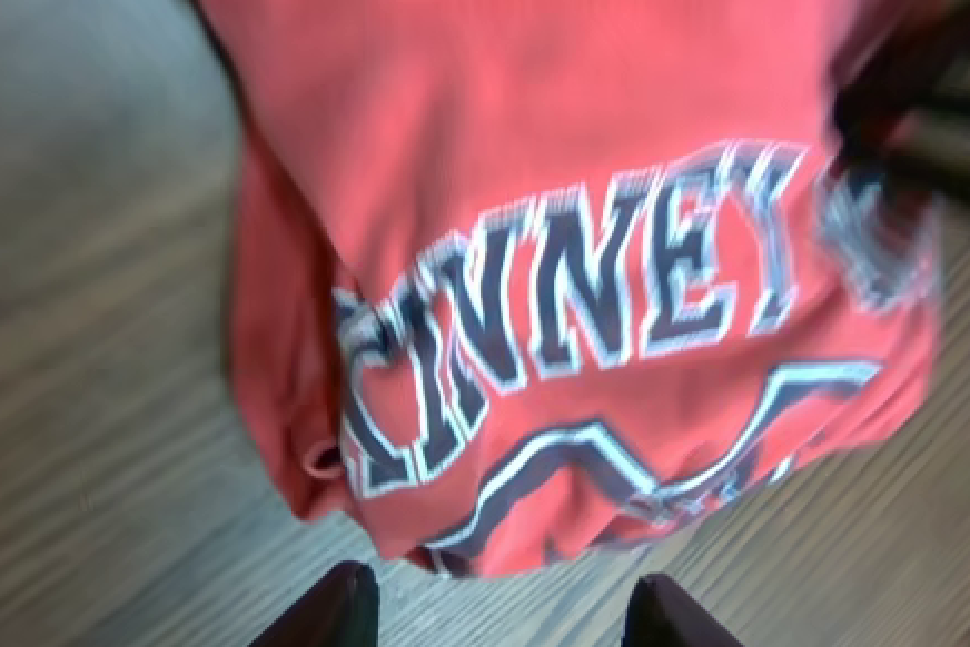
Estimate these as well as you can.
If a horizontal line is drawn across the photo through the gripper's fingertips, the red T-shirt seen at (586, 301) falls above it.
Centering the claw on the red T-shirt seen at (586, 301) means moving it 17 mm to the right and 15 mm up.
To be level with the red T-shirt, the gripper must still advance 65 mm.
